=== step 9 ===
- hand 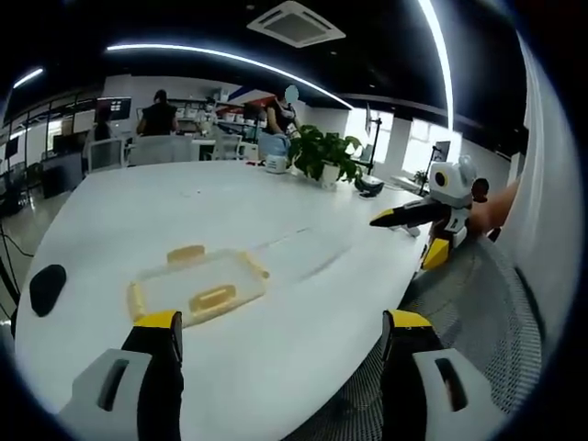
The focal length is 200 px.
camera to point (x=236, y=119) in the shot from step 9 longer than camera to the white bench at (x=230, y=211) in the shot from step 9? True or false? true
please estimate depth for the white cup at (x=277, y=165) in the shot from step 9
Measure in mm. 1000
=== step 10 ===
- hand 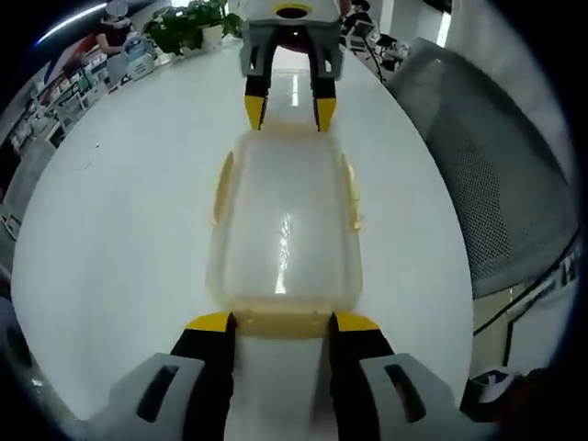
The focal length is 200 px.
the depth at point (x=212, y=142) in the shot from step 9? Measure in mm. 2761
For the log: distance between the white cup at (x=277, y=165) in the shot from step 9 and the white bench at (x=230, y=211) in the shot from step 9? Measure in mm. 597
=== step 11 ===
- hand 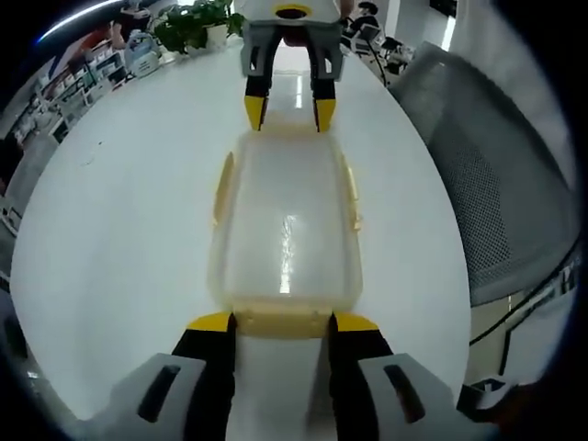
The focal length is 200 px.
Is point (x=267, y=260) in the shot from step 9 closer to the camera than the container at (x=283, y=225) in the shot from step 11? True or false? false
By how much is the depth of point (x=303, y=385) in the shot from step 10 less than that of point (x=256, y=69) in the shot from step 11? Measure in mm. 47
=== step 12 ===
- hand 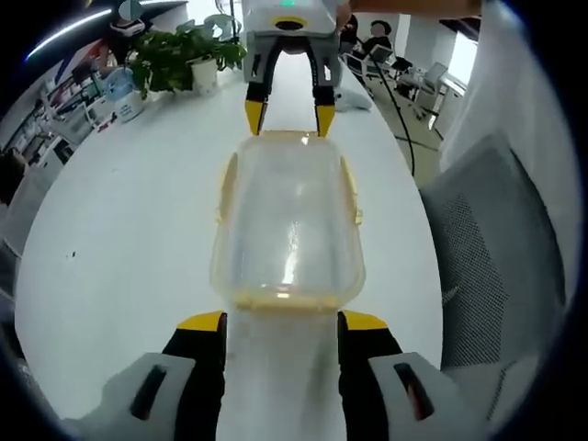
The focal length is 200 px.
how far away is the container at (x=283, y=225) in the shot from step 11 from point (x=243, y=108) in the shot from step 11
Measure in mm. 196
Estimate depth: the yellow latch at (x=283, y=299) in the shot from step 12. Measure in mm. 173
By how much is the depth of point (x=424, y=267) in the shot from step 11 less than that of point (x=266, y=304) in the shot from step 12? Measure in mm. 32
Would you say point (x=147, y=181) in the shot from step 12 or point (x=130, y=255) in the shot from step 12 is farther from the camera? point (x=147, y=181) in the shot from step 12
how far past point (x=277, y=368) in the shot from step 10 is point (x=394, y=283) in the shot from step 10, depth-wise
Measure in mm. 28
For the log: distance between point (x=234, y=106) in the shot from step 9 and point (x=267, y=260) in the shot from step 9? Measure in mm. 6089
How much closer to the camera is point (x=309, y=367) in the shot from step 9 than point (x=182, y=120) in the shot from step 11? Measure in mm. 66
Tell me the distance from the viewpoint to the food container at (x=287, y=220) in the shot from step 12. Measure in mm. 213
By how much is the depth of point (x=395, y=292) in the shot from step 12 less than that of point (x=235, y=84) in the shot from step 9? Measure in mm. 4538
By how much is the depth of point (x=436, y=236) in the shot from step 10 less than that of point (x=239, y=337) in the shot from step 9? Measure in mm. 33
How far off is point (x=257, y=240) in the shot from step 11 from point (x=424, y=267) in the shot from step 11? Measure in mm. 145
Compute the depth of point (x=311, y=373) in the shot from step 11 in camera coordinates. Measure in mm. 103
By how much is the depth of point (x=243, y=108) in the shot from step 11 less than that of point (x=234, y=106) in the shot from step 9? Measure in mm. 4731
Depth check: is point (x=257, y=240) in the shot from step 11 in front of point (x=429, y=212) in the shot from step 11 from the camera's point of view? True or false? true
